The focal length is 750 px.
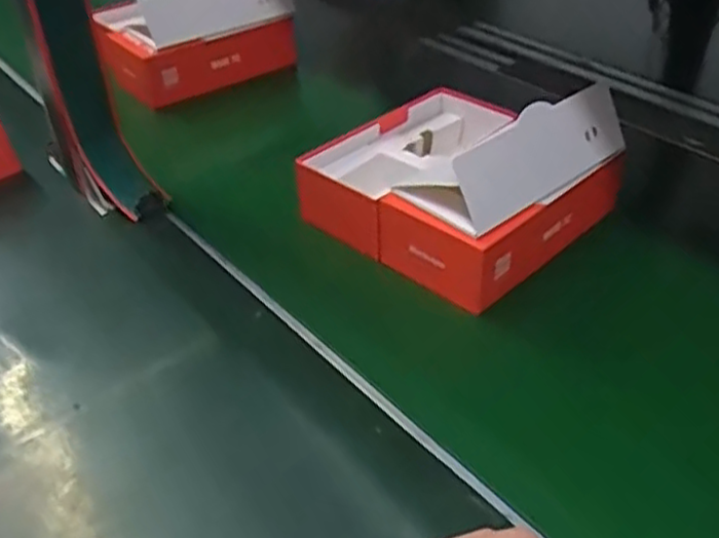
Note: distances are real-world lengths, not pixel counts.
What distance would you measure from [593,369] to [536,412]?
0.377ft

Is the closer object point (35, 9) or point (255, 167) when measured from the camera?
point (35, 9)

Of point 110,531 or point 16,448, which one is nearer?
point 110,531

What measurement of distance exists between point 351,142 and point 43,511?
1.183ft

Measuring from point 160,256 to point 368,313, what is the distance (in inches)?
14.33

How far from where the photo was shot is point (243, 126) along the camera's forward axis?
0.819m

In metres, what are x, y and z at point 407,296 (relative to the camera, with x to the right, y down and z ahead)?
(0.058, 0.033, 0.908)

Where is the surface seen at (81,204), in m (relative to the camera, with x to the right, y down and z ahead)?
(-0.233, -0.054, 0.632)

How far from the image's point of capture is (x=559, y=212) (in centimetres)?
53.8

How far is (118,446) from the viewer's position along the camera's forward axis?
1.414ft

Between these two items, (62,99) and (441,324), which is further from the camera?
(441,324)

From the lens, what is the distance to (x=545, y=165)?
522 mm

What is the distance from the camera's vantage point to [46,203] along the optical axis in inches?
25.72

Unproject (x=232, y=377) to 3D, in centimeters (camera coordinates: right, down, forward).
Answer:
(-7.8, 6.7, 46.2)

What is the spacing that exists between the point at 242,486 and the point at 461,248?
0.216 metres

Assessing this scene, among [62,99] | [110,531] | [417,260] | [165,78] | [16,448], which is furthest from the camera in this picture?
[165,78]

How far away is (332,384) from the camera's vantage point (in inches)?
17.29

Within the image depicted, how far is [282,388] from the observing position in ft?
1.456

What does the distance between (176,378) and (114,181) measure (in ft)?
0.854

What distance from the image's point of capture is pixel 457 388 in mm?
994

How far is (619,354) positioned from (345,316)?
435 millimetres

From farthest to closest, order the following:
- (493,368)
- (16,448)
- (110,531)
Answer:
(493,368) > (16,448) > (110,531)

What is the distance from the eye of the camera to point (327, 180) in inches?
22.89
